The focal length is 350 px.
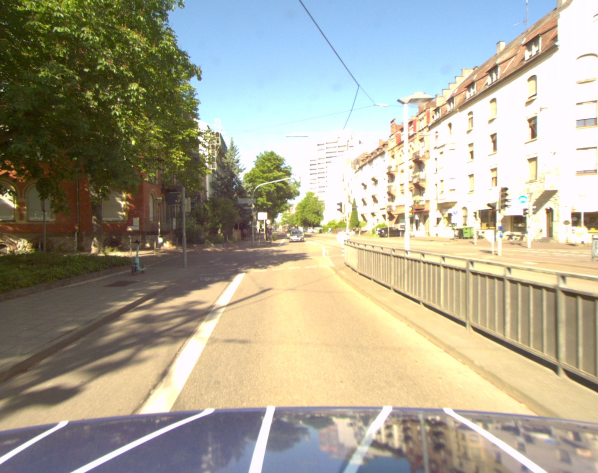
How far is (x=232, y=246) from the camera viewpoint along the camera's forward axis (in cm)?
2975

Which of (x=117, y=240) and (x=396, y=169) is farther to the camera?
(x=396, y=169)

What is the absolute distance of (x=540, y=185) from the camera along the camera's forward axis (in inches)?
1195

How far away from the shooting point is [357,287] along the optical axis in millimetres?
8857

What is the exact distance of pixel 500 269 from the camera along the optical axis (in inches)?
520

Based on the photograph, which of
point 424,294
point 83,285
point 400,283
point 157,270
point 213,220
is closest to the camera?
point 424,294

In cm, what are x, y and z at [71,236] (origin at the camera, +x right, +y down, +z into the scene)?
(-1575, 2, 2244)

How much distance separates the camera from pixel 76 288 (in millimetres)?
9099

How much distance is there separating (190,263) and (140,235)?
10.4 m

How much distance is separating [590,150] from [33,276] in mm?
35109

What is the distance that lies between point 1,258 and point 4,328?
5862 mm

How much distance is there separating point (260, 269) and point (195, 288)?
4.74m

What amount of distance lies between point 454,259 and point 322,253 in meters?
7.64

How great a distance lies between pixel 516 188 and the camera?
1298 inches

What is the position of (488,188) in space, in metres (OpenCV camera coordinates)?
(19.01, -4.88, 36.94)

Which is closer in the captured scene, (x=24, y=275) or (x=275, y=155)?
(x=24, y=275)

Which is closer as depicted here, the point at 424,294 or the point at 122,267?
the point at 424,294

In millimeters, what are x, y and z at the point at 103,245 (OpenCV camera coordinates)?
(-12558, 580, 20960)

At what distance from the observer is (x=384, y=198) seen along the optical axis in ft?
225

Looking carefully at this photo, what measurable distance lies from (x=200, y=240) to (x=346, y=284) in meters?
20.8

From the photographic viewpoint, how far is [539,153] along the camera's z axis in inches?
1192

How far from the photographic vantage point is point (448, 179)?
42.6 m

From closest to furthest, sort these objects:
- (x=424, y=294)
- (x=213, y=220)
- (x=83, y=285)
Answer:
(x=424, y=294)
(x=83, y=285)
(x=213, y=220)
